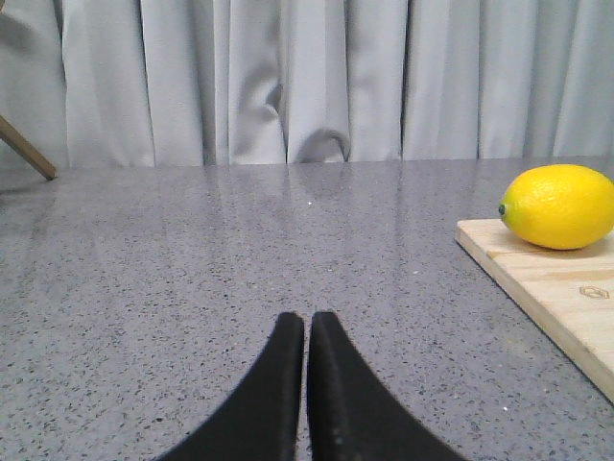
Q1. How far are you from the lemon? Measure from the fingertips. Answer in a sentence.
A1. The gap is 28.0 cm.

